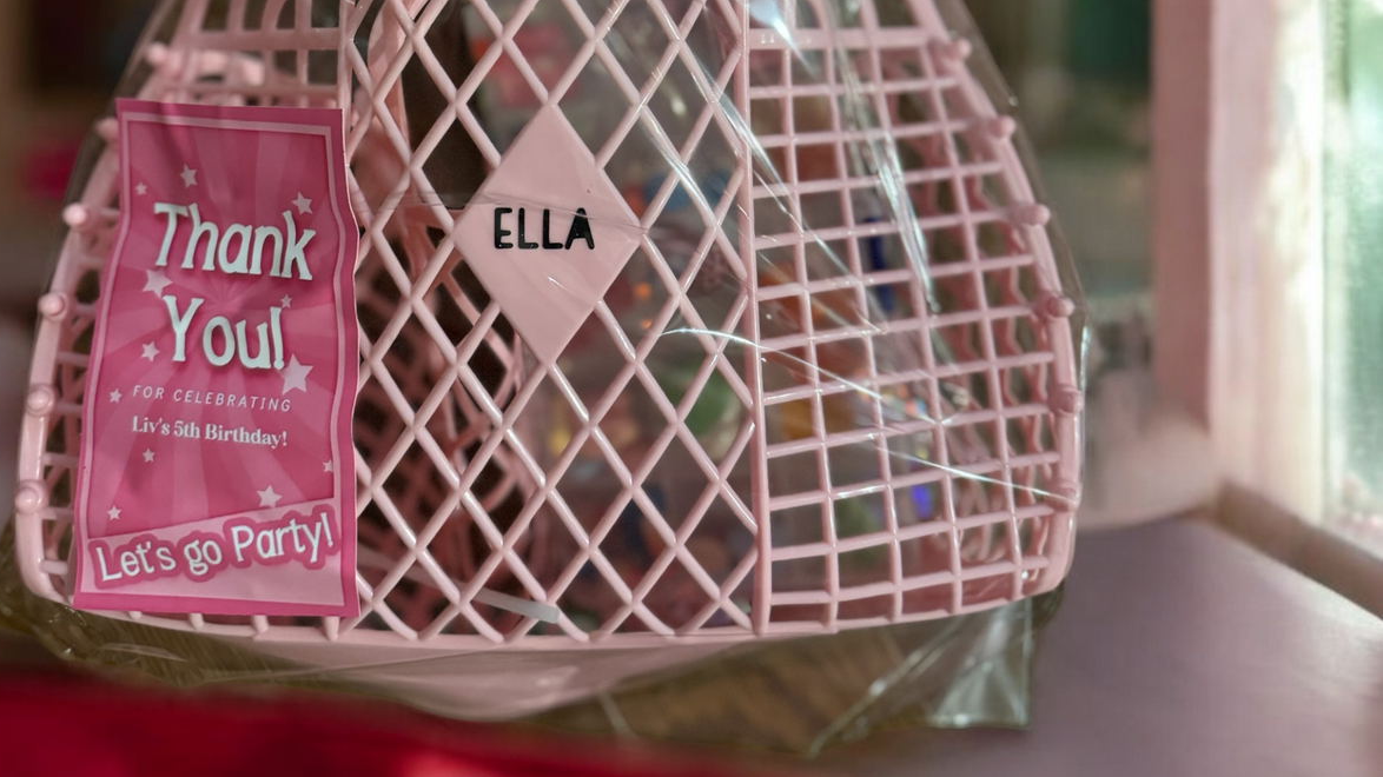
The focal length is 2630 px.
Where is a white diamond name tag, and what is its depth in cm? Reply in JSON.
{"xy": [548, 232], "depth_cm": 55.1}
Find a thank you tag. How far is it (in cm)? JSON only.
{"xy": [220, 372], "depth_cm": 55.4}
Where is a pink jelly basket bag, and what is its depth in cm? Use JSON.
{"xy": [689, 293], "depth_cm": 57.8}
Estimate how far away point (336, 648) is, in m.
0.552
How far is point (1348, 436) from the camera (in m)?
0.653
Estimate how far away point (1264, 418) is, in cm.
68.4
